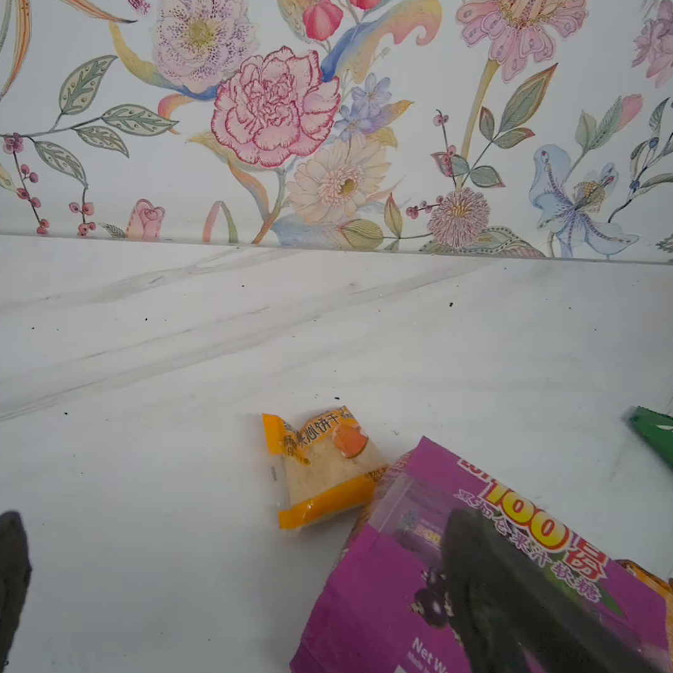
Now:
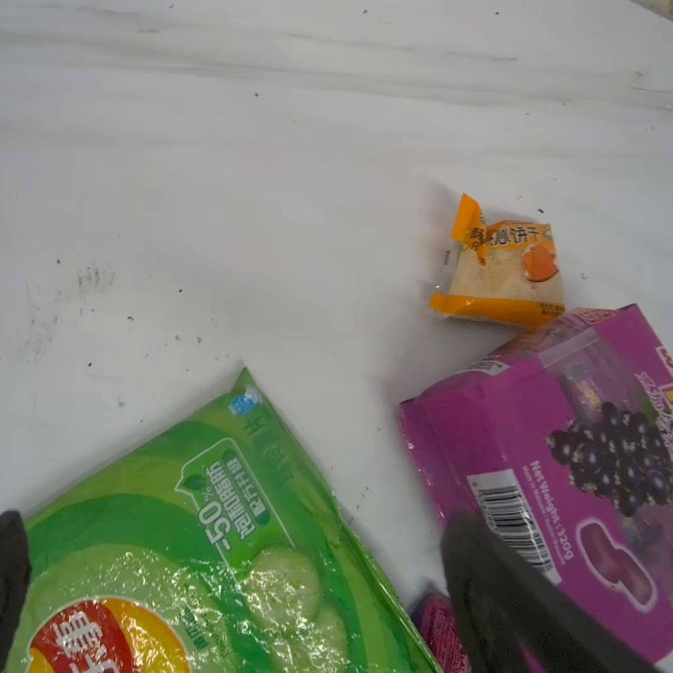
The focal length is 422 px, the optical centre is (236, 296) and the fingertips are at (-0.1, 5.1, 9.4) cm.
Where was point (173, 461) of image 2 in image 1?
out of view
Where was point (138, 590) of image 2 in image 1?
out of view
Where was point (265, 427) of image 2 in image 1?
out of view
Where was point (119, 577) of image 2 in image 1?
out of view
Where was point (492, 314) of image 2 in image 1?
[335, 506]
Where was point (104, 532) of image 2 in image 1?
out of view
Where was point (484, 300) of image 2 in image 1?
[321, 496]
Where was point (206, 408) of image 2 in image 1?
out of view
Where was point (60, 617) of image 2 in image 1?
out of view
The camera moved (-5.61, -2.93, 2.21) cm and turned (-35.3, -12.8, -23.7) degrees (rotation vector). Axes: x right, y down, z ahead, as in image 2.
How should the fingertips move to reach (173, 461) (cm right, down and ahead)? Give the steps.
Same point in image 1: out of view, so can't triangulate
Depth by eye ≈ 22.3 cm
Right of the camera ≈ -3.3 cm
Down from the camera ≈ 8.1 cm
Offset = (right, down, depth) - fingertips = (-3.3, 8.1, 22.3) - (-0.1, 5.1, 9.4) = (-3.2, 3.0, 12.9) cm
Between the fingers? no
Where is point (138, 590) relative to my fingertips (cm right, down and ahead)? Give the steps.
Same point in image 1: out of view, so can't triangulate
Depth by eye ≈ 20.0 cm
Right of the camera ≈ -4.7 cm
Down from the camera ≈ 13.0 cm
Offset = (right, down, depth) - fingertips = (-4.7, 13.0, 20.0) - (-0.1, 5.1, 9.4) = (-4.6, 7.9, 10.6) cm
Between the fingers? no
